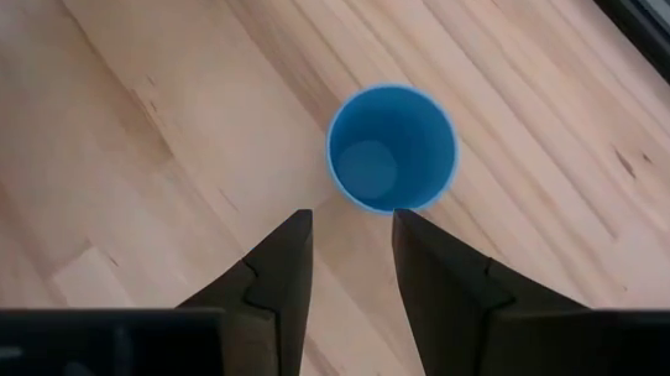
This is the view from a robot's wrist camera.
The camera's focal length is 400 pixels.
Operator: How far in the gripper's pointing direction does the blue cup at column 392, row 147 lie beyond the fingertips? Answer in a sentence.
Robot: It's 0.219m.
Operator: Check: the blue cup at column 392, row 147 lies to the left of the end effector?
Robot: No
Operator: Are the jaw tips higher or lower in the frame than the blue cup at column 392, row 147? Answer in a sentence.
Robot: The jaw tips are lower in the frame.
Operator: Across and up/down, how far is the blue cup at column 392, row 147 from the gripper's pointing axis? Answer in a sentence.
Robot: Go 0.049m right and 0.055m down.
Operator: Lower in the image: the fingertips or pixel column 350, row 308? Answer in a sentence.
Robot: Pixel column 350, row 308 is lower in the image.
